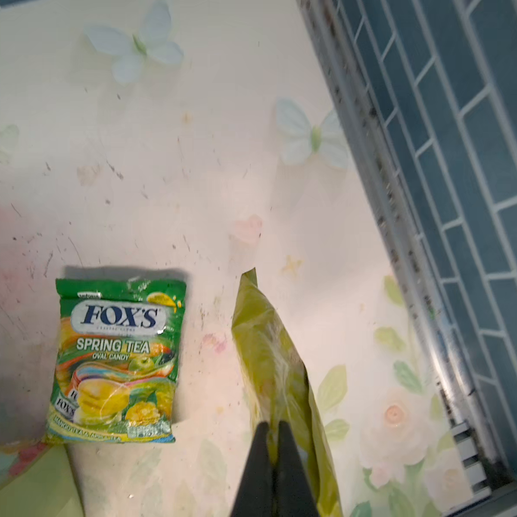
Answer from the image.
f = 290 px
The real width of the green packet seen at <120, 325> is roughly 120 millimeters.
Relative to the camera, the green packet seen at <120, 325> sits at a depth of 301 millimeters.
